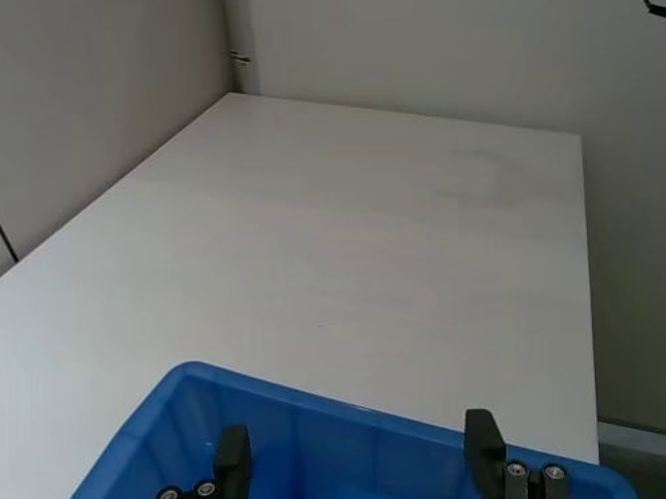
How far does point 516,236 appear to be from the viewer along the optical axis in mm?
499

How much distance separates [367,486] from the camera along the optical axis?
0.29m

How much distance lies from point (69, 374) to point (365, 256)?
25.8 cm

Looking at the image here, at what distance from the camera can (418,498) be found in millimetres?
285

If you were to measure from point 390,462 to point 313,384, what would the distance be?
0.11 metres

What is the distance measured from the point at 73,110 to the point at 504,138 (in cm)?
48.8

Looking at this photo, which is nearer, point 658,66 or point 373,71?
point 658,66

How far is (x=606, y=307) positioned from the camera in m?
0.80

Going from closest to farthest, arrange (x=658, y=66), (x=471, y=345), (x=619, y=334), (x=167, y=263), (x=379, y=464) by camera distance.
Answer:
(x=379, y=464) < (x=471, y=345) < (x=167, y=263) < (x=658, y=66) < (x=619, y=334)

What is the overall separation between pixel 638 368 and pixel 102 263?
2.651 ft

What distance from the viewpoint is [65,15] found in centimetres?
49.2

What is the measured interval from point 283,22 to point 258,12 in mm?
37

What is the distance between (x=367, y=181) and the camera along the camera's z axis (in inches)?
22.96

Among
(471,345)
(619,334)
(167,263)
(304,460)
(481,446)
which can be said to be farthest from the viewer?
(619,334)

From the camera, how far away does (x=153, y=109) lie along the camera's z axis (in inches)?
25.20

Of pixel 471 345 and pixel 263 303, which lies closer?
pixel 471 345

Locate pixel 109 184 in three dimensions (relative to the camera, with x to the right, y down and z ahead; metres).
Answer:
(-0.251, -0.073, 0.592)

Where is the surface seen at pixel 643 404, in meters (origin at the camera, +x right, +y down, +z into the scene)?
(0.523, 0.261, 0.880)

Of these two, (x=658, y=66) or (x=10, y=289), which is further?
(x=658, y=66)

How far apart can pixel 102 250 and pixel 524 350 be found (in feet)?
1.25

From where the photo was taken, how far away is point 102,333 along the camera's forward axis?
41.4 cm

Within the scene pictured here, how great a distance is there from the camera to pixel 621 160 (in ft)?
2.19

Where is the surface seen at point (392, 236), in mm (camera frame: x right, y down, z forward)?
(57, -12, 506)
